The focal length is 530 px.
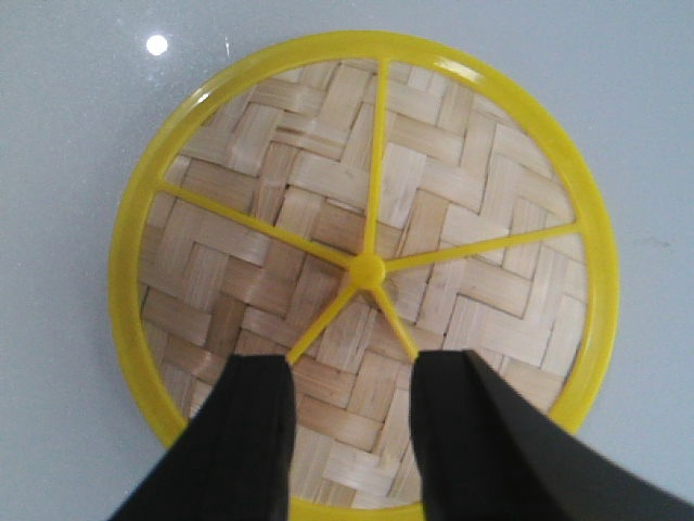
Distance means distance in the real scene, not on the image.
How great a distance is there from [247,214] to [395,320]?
74 millimetres

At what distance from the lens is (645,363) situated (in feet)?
0.82

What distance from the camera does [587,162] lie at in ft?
0.85

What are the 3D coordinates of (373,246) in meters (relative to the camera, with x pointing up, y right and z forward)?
(0.000, 0.012, 0.210)

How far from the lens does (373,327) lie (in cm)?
21.0

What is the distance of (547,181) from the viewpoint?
0.23 metres

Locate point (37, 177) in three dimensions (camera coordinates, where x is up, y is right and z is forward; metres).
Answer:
(0.033, -0.144, 0.253)

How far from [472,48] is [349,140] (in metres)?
0.09

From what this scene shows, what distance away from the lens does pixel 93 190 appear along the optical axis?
0.25 metres

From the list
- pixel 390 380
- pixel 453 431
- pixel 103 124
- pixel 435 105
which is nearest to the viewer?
pixel 453 431

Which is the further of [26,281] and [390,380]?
[26,281]

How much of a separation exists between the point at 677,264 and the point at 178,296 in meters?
0.23

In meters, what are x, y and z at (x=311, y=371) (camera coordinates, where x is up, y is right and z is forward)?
(-0.049, -0.012, 0.210)

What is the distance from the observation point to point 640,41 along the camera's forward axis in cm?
26.8

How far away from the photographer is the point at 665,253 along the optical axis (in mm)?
256

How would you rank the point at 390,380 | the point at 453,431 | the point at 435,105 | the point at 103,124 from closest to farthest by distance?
the point at 453,431 < the point at 390,380 < the point at 435,105 < the point at 103,124

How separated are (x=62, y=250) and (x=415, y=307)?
0.17 metres

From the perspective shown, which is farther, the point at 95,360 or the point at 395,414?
the point at 95,360

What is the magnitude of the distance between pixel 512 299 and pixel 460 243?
0.03 meters

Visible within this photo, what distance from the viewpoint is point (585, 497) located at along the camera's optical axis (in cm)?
6.8

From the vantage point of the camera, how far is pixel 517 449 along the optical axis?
78mm

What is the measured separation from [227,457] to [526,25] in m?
0.26

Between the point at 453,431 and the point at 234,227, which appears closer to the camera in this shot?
the point at 453,431
